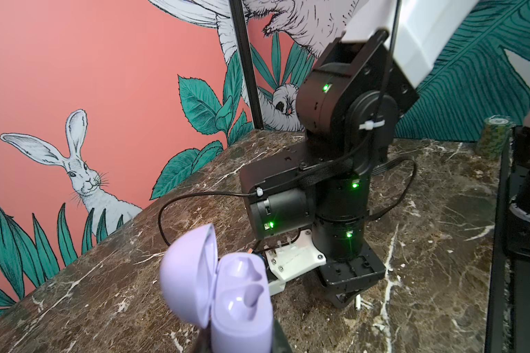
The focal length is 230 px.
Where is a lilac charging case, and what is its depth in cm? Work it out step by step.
Location: (204, 296)
Edge pixels: (195, 325), (265, 271)
Apparent size = √((265 − 195)² + (325 − 271)²) = 88 px
True size ≈ 2.9 cm
Distance from the camera = focal length × true size / apparent size = 230 × 2.9 / 88 = 7.6 cm
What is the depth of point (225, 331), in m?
0.067
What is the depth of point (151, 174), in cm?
72.5
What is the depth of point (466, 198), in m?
0.419
